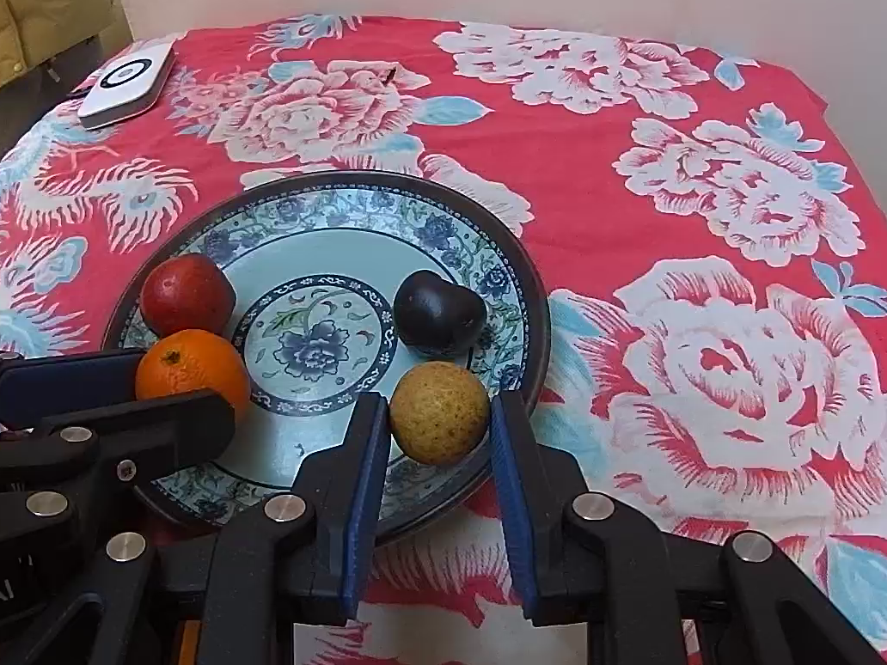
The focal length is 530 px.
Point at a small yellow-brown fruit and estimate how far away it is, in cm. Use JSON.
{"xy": [438, 409], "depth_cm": 11.1}
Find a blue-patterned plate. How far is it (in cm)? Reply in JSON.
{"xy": [314, 254], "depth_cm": 19.4}
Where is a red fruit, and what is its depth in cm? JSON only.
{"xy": [185, 293], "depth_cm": 14.9}
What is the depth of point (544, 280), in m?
0.186
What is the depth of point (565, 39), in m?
0.326
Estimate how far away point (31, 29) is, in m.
0.591
